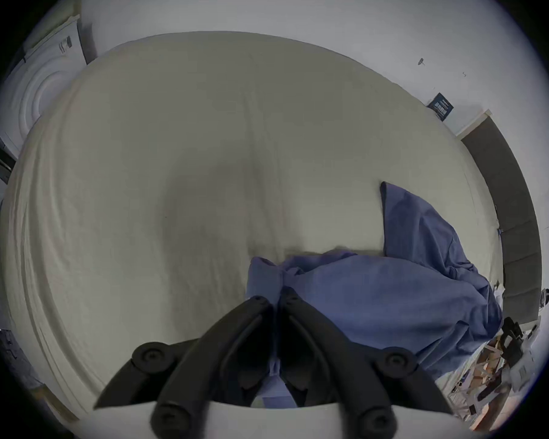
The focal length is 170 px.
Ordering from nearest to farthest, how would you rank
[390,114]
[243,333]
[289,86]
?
[243,333], [289,86], [390,114]

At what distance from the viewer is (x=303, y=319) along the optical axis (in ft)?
0.24

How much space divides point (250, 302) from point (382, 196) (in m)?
0.19

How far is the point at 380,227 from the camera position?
0.558 feet

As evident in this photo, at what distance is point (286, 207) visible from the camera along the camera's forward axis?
153mm

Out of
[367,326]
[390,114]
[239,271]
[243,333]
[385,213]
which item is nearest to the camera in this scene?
[243,333]

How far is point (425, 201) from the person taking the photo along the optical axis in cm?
20.7

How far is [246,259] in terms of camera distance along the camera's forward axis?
132mm

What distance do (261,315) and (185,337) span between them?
0.263ft

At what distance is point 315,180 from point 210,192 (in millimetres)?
102

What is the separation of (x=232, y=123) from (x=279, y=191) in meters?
0.10

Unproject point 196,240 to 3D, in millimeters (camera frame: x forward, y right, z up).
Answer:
(128, -63, -17)

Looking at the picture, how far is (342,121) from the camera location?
217 mm

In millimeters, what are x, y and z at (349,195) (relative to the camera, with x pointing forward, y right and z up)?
(173, 81, 26)

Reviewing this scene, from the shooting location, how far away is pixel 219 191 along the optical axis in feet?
0.47

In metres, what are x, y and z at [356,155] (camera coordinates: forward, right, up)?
(0.198, 0.106, 0.084)

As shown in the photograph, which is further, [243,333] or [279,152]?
[279,152]

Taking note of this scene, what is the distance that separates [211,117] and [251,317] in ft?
0.66

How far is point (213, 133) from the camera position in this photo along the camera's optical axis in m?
0.16

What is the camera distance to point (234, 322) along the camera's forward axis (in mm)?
70

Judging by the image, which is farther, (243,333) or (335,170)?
(335,170)

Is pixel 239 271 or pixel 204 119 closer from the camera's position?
pixel 239 271

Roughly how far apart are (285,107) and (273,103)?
0.058 ft
